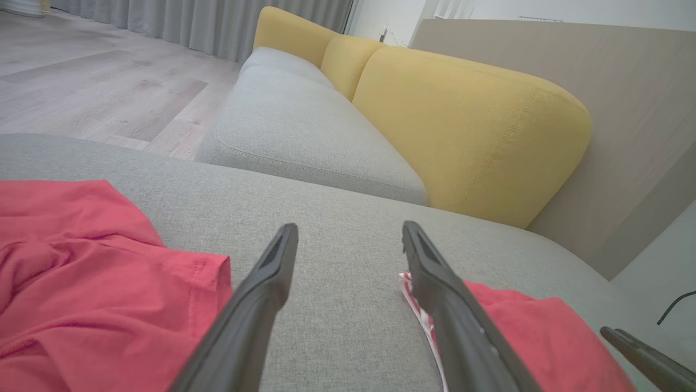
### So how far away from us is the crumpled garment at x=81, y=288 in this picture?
Roughly 136 mm

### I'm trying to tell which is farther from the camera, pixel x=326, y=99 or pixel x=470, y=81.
Pixel x=326, y=99

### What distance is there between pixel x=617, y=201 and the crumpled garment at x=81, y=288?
Roughly 934 mm

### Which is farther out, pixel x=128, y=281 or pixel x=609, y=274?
Pixel x=609, y=274

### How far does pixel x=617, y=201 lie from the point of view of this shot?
Roughly 618 mm

